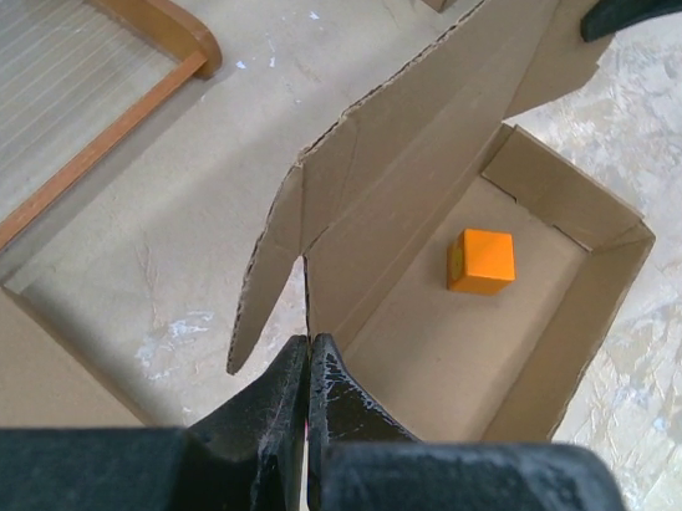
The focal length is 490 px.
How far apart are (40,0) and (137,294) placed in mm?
222

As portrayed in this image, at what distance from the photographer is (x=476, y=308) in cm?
29.2

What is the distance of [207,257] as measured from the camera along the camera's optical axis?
280 millimetres

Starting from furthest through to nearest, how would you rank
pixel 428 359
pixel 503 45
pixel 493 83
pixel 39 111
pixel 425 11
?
pixel 425 11
pixel 39 111
pixel 428 359
pixel 493 83
pixel 503 45

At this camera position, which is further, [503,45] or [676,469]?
[676,469]

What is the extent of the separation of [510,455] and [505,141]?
28.9cm

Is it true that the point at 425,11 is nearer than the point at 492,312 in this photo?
No

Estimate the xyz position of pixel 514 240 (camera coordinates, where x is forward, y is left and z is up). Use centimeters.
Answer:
(31.2, -11.2, 0.9)

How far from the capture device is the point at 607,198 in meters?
0.280

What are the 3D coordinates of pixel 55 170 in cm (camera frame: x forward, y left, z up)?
(28.6, 17.0, 5.0)

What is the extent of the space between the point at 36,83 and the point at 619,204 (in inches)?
14.29

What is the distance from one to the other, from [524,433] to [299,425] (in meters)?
0.198

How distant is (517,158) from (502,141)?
1.5cm

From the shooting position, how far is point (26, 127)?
0.293 metres

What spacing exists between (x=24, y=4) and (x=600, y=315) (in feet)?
1.347

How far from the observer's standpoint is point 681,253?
1.076 feet

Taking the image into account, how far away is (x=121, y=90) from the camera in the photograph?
0.312m

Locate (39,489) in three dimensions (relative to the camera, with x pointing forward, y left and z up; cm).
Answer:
(3.0, 1.9, -1.5)

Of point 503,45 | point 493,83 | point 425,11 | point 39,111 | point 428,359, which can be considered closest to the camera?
point 503,45

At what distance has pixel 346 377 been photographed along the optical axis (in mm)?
106

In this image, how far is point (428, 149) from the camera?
18.5 centimetres

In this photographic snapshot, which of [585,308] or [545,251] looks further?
[545,251]

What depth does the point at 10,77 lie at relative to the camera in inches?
11.95
